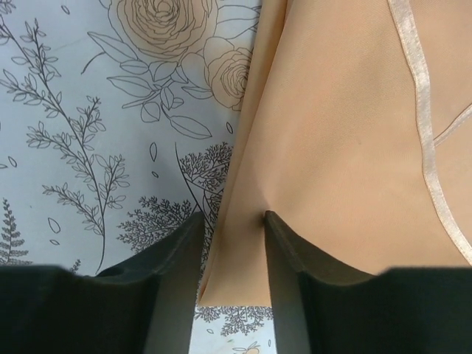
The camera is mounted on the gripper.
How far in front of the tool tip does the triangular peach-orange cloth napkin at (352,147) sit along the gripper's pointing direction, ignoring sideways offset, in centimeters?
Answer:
approx. 3.1 cm
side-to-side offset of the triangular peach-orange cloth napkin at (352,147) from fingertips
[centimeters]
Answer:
right 6.3 cm
